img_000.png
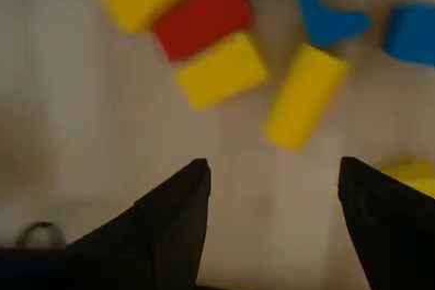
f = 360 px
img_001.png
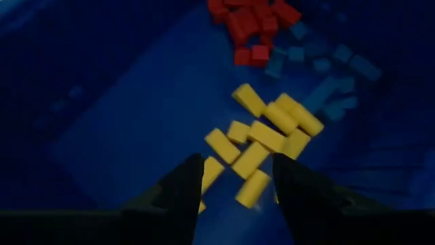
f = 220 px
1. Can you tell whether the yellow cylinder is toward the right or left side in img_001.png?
Right
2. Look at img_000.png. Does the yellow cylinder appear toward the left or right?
Right
